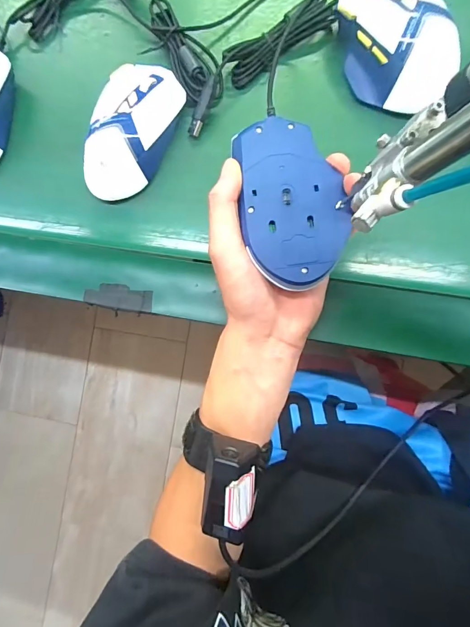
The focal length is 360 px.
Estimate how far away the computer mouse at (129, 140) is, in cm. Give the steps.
Edges: (155, 65), (101, 201)
True span ≈ 13.0 cm
Apparent span = √((155 − 101)² + (201 − 65)²) = 146 px
Distance = focal length × true span / apparent span = 360 × 13.0 / 146 = 32.1 cm
